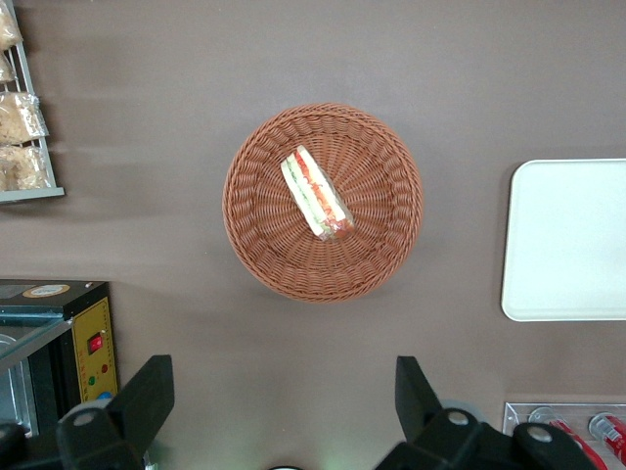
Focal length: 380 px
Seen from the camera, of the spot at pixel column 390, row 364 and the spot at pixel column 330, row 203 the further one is the spot at pixel column 390, row 364.
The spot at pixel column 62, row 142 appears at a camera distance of 60.4cm.
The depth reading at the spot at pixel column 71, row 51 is 57.7cm.
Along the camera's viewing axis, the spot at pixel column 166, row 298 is 65.2cm out.
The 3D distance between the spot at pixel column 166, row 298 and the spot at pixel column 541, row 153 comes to 65.5cm.
